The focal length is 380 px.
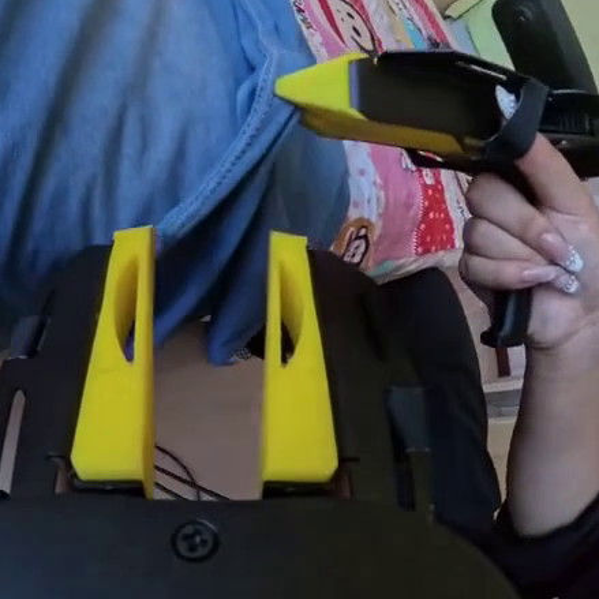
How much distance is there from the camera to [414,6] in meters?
0.885

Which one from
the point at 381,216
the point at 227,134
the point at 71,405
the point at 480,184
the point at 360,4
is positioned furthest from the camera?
the point at 360,4

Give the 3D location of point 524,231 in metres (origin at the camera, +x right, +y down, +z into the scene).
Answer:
(0.106, -0.028, 0.166)

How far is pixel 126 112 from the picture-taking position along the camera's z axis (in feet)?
0.573

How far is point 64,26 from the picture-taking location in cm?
14.5

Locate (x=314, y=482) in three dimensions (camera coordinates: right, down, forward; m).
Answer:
(0.004, 0.034, 0.068)

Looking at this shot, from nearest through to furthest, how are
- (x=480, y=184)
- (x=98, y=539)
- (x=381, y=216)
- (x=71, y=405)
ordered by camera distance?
(x=98, y=539) → (x=71, y=405) → (x=480, y=184) → (x=381, y=216)

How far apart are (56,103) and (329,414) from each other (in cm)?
18.1

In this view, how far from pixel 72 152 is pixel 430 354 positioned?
408 mm

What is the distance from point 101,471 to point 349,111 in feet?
0.452

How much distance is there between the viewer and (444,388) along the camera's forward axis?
41.0 centimetres

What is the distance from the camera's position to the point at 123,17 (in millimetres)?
177

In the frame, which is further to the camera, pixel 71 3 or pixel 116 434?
pixel 71 3

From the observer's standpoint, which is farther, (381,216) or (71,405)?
(381,216)

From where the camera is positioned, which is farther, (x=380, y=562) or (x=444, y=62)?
(x=444, y=62)

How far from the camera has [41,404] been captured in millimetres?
65

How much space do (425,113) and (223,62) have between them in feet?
0.562

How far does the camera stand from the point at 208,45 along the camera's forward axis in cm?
22.9

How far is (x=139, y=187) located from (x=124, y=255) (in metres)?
0.106

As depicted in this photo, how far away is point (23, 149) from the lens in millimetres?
134

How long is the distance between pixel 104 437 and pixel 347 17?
2.090 feet

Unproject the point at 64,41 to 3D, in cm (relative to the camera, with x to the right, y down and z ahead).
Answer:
(-11.8, -13.4, 14.5)

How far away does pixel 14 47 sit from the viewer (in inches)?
4.90
